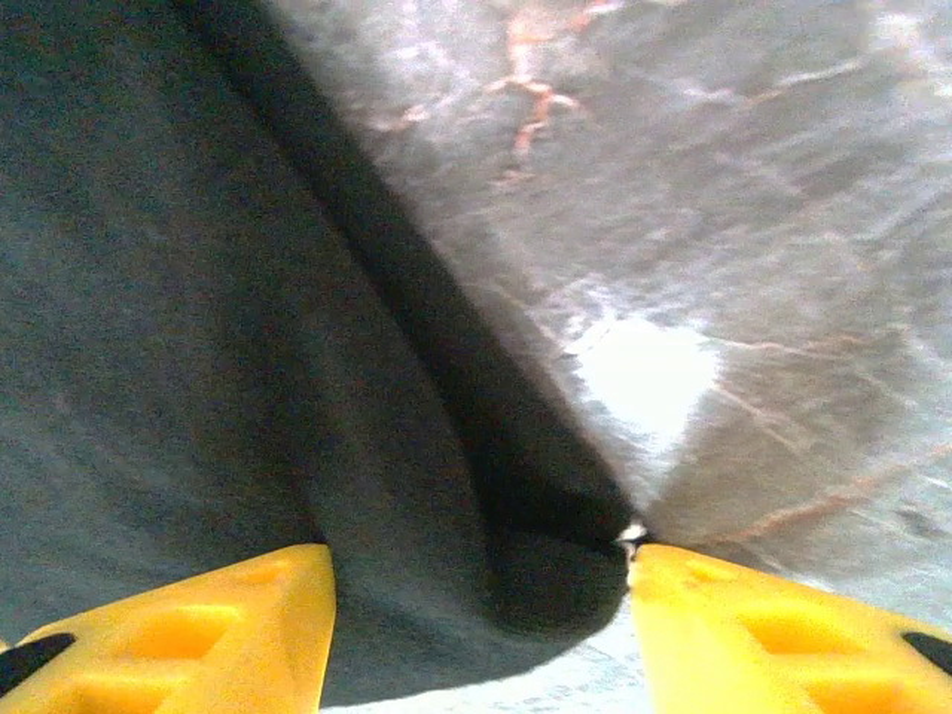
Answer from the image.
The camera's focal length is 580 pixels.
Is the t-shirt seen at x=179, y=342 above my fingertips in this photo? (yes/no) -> yes
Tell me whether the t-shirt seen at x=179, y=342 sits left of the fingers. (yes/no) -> yes
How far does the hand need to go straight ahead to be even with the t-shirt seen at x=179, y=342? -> 0.4 inches
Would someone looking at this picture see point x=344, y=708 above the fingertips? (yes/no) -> no
